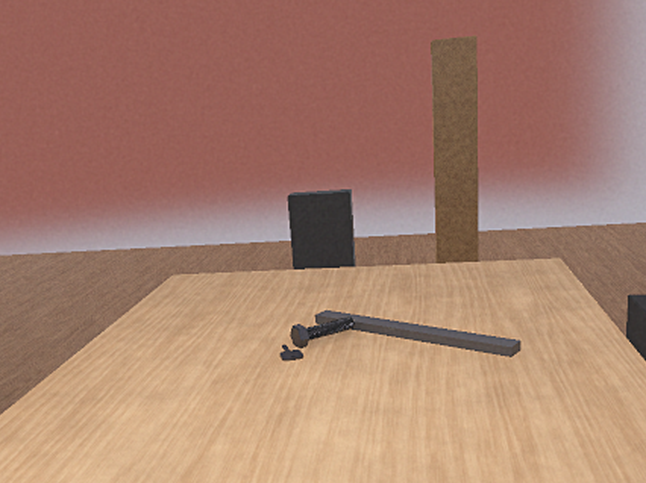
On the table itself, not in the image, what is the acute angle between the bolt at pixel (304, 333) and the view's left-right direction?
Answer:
around 33°
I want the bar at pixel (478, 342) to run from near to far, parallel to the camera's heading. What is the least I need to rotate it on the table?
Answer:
around 52°
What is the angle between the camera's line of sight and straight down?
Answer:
around 79°
